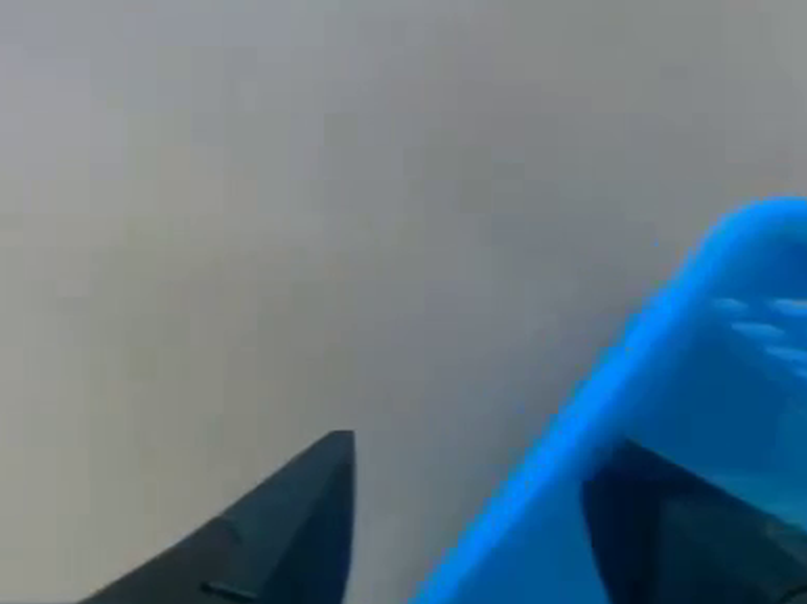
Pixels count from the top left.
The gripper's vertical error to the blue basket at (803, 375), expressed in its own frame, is 1.3 cm up.
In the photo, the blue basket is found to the right of the gripper.
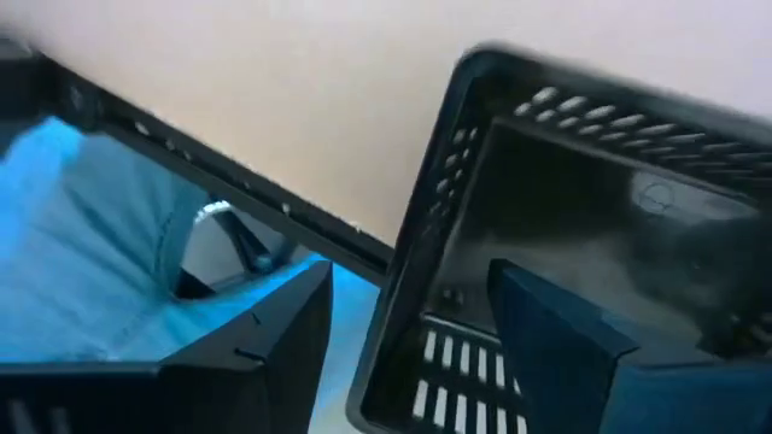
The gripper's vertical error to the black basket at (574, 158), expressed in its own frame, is 2.7 cm up.
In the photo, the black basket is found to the right of the gripper.
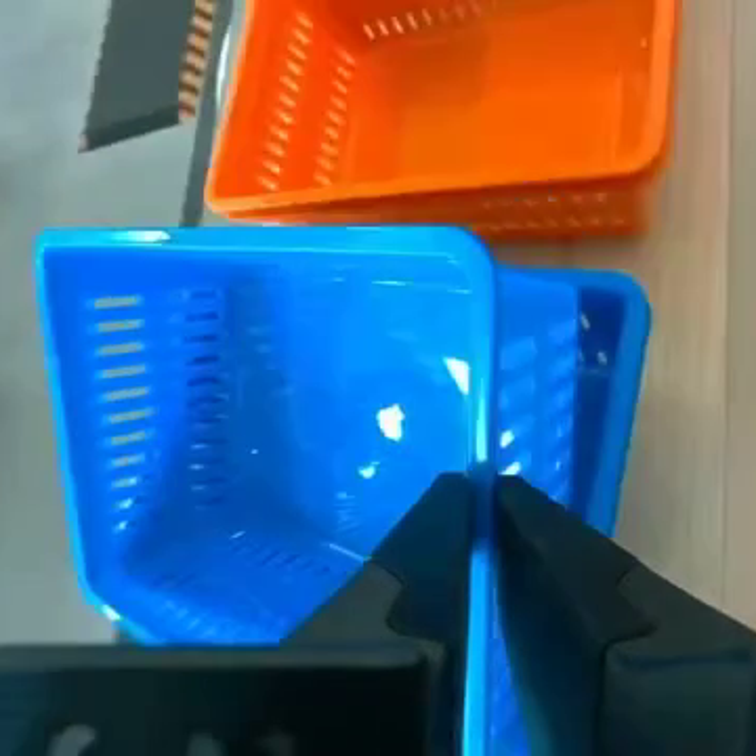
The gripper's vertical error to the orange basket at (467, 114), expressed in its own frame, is 6.5 cm up.
